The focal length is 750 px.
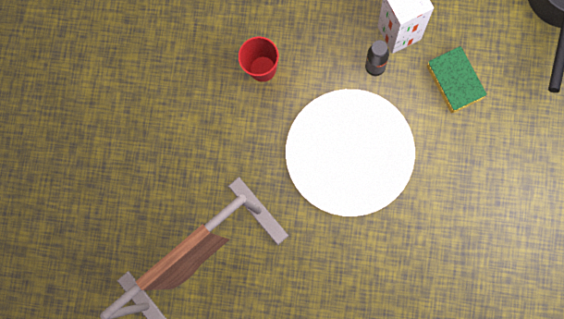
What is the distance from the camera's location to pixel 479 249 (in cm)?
151.7

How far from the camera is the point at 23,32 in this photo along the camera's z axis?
164.4 cm

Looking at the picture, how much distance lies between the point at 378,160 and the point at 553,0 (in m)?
0.498

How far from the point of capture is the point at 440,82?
60.27 inches

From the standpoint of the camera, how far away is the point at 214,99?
1.595m

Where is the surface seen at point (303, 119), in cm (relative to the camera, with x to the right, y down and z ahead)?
(4.5, -8.3, 156.3)

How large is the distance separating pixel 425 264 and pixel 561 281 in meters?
0.267

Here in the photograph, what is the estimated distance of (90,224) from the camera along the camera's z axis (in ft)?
5.170

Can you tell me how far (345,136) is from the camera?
156.2cm

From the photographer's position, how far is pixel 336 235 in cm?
154.0

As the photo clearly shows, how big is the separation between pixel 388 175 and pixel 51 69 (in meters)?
0.762

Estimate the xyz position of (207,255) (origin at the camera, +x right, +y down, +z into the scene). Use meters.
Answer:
(-0.142, 0.184, 1.438)

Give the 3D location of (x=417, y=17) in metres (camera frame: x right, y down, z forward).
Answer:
(0.252, -0.265, 1.394)

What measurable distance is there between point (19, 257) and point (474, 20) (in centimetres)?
108.0

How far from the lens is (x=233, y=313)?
153.1 cm

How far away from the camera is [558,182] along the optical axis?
1.525 m
